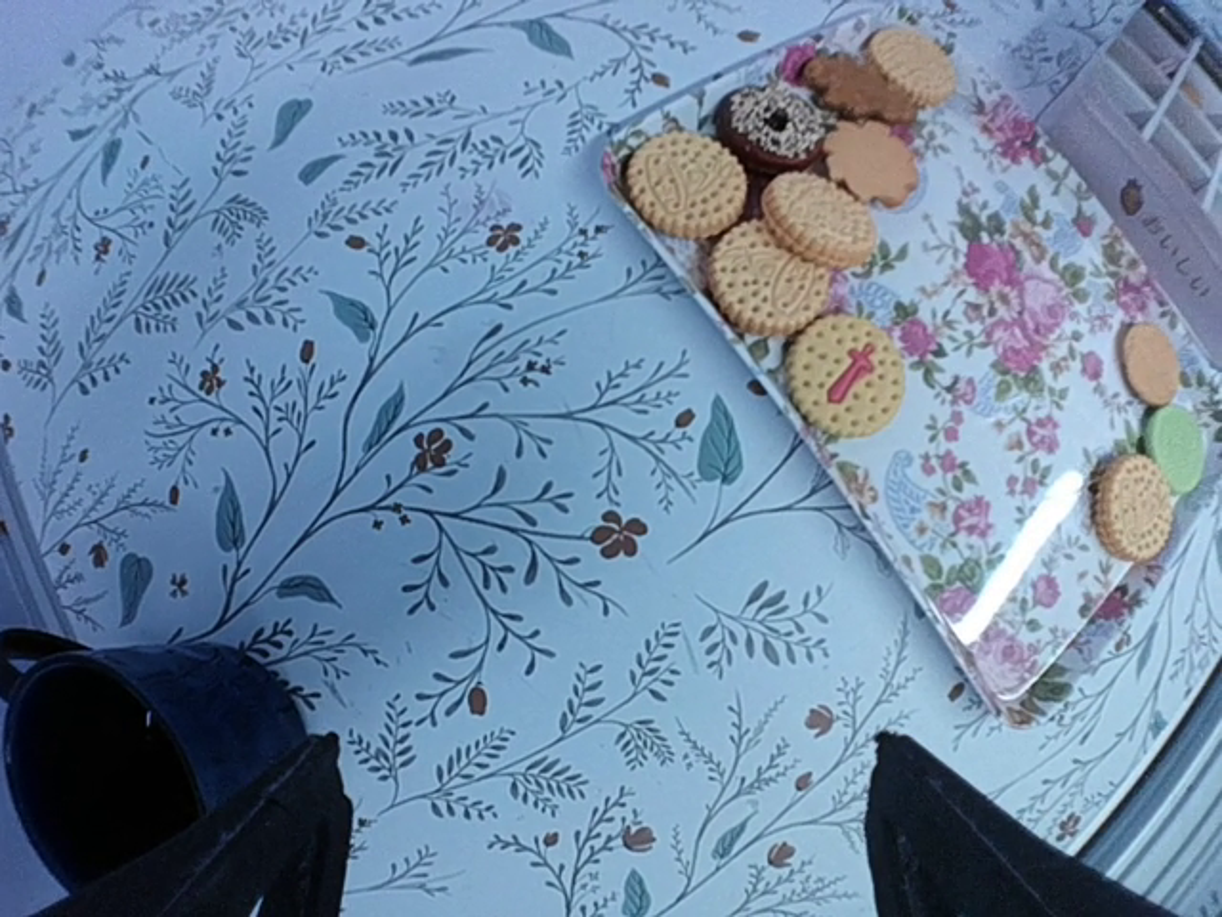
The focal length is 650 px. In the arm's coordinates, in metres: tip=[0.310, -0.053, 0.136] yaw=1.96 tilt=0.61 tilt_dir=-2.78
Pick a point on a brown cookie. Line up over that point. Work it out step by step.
Brown cookie: pixel (871, 163)
Going straight down, the gripper lands at: (601, 656)
Offset right in the picture ≈ 0.115 m
Offset up in the picture ≈ 0.195 m
Picture right, in the arm's axes = (cos(yaw), sin(yaw)) = (cos(1.96), sin(1.96)) = (-0.379, 0.925)
Picture up, in the arm's axes = (-sin(yaw), cos(yaw)) = (-0.925, -0.379)
Move = offset right × picture right + offset up × picture up = 0.115 × (-0.379, 0.925) + 0.195 × (-0.925, -0.379) = (-0.224, 0.032) m
New position = tip + move = (0.310, -0.053) + (-0.224, 0.032) = (0.086, -0.021) m
Distance to move = √((-0.224)² + 0.032²) = 0.226 m
Lined up before moving (within 0.02 m)? 0.226 ≥ 0.02, so no
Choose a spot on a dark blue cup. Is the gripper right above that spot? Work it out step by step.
Dark blue cup: pixel (134, 740)
Going straight down, the gripper lands at: (601, 656)
Offset right in the picture ≈ -0.166 m
Offset up in the picture ≈ -0.037 m
Picture right, in the arm's axes = (cos(yaw), sin(yaw)) = (cos(1.96), sin(1.96)) = (-0.379, 0.925)
Picture up, in the arm's axes = (-sin(yaw), cos(yaw)) = (-0.925, -0.379)
Move = offset right × picture right + offset up × picture up = -0.166 × (-0.379, 0.925) + (-0.037) × (-0.925, -0.379) = (0.097, -0.140) m
New position = tip + move = (0.310, -0.053) + (0.097, -0.140) = (0.407, -0.193) m
Distance to move = √(0.097² + (-0.140)²) = 0.170 m
Lined up (within 0.02 m)? 0.170 ≥ 0.02, so no
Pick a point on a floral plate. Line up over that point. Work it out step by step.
Floral plate: pixel (1003, 281)
Going straight down, the gripper lands at: (601, 656)
Offset right in the picture ≈ 0.181 m
Offset up in the picture ≈ 0.151 m
Picture right, in the arm's axes = (cos(yaw), sin(yaw)) = (cos(1.96), sin(1.96)) = (-0.379, 0.925)
Picture up, in the arm's axes = (-sin(yaw), cos(yaw)) = (-0.925, -0.379)
Move = offset right × picture right + offset up × picture up = 0.181 × (-0.379, 0.925) + 0.151 × (-0.925, -0.379) = (-0.208, 0.110) m
New position = tip + move = (0.310, -0.053) + (-0.208, 0.110) = (0.102, 0.057) m
Distance to move = √((-0.208)² + 0.110²) = 0.235 m
Lined up before moving (within 0.02 m)? 0.235 ≥ 0.02, so no
